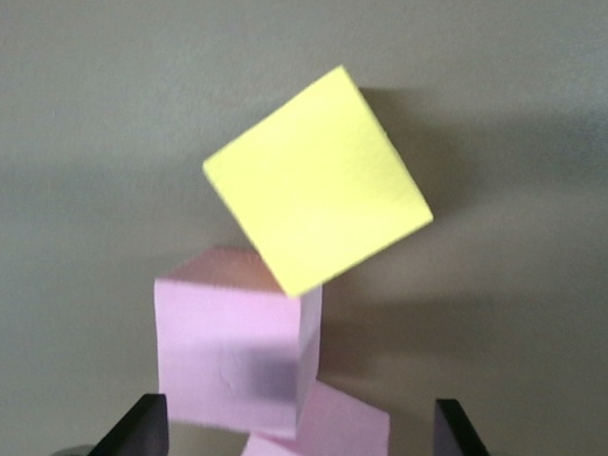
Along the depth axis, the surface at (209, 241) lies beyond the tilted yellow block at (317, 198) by 8.1 centimeters.
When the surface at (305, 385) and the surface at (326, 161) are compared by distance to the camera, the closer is the surface at (326, 161).
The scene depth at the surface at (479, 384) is 22.4 centimeters.
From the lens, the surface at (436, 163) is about 20.7 centimeters away.
